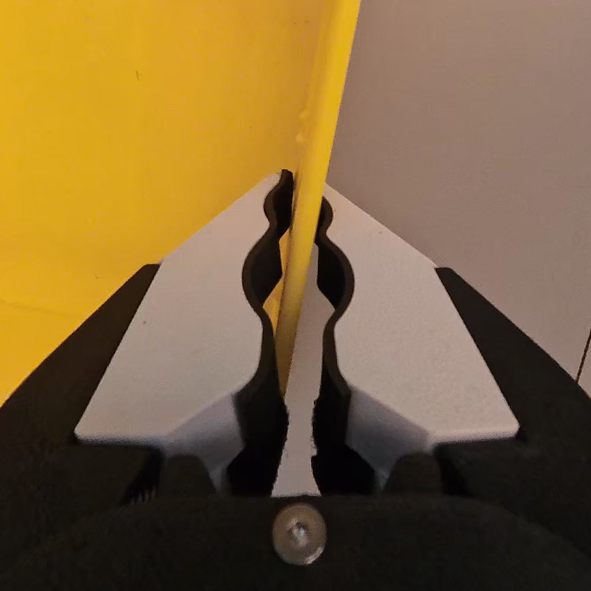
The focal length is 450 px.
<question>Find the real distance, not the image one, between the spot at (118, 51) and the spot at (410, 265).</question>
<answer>roughly 160 mm</answer>
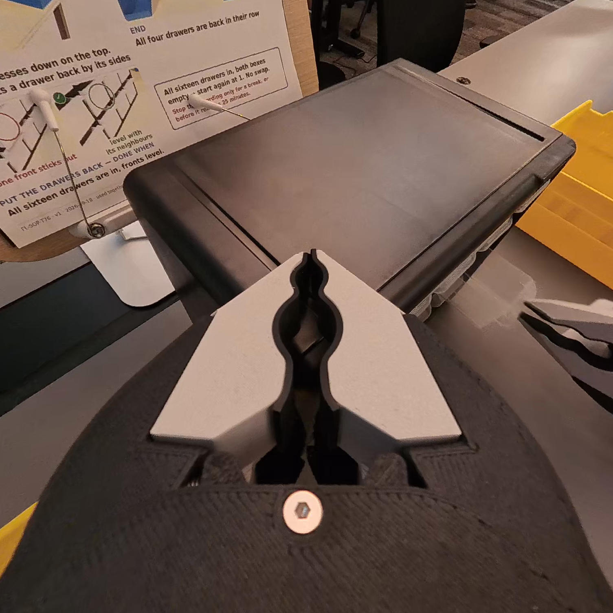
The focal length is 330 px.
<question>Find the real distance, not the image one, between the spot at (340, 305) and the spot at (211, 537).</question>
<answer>roughly 65 mm</answer>
